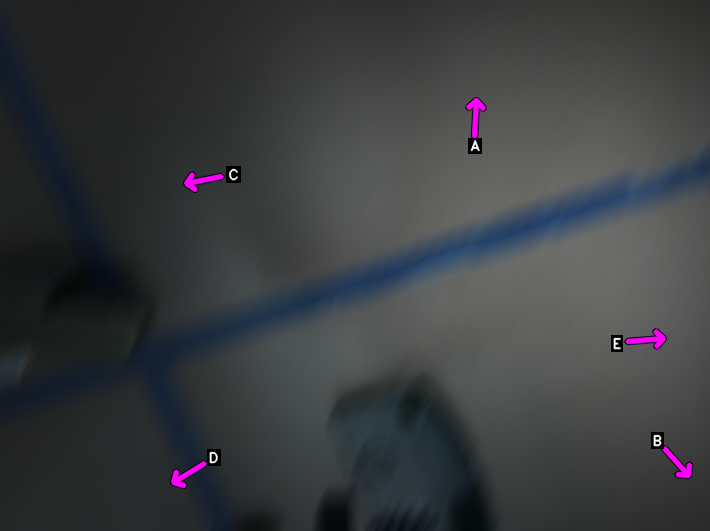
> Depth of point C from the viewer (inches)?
The estimated depth of point C from the camera is 8.9 inches.
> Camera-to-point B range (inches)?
From where the picture was taken, point B is about 9.8 inches away.
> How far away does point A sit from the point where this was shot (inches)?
In camera coordinates, point A has a depth of 8.8 inches.
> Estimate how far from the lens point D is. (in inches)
Point D appears at a camera distance of 9.7 inches.
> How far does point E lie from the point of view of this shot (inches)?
Relative to the camera, point E sits at a depth of 9.4 inches.
